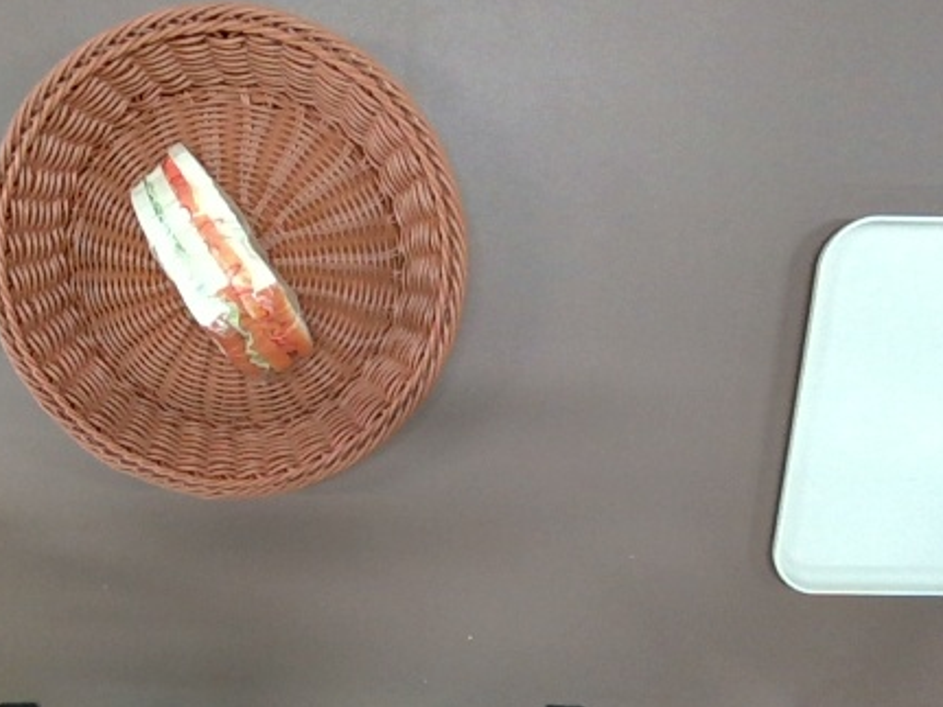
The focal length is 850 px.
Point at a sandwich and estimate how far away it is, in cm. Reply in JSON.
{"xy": [219, 261], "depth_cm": 45.9}
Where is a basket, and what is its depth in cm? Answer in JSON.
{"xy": [73, 349], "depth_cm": 56.2}
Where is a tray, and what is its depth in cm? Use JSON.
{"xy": [926, 403], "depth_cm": 58.1}
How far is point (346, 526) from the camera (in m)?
0.62
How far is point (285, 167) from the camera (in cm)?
53.9
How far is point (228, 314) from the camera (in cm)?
45.0
